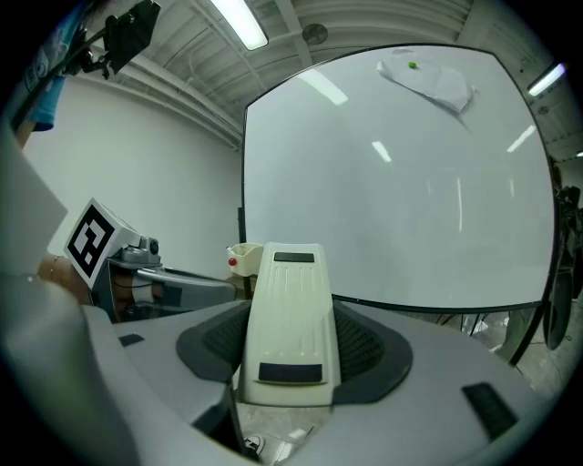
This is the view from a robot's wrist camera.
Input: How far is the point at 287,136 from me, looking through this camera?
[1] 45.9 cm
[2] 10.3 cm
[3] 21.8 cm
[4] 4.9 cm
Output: [1] 45.9 cm
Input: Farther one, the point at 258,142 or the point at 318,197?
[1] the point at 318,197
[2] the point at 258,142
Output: [2] the point at 258,142
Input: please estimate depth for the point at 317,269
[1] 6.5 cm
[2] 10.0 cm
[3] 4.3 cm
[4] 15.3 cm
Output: [2] 10.0 cm
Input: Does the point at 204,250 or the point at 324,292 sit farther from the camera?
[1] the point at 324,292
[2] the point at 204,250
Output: [2] the point at 204,250
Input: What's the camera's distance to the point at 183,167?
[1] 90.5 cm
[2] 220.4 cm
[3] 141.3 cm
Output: [3] 141.3 cm
